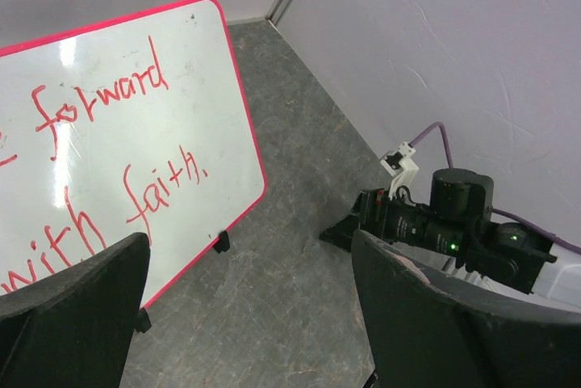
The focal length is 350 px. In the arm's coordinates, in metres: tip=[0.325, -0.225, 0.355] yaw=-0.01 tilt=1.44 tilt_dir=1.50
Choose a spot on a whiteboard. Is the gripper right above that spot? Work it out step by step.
Whiteboard: pixel (82, 145)
Going straight down, the gripper lands at: (133, 346)
Error right in the image ≈ -0.095 m
Error up in the image ≈ 0.154 m
Image right, in the arm's axes = (cos(yaw), sin(yaw)) = (cos(-0.01), sin(-0.01)) = (1.000, -0.010)
Image up, in the arm's axes = (-sin(yaw), cos(yaw)) = (0.010, 1.000)
Move = error right × image right + error up × image up = -0.095 × (1.000, -0.010) + 0.154 × (0.010, 1.000) = (-0.093, 0.155) m
New position = tip + move = (0.325, -0.225) + (-0.093, 0.155) = (0.232, -0.070) m
Length of the move = √((-0.093)² + 0.155²) = 0.181 m
Lined up (within 0.02 m)? 0.181 ≥ 0.02, so no
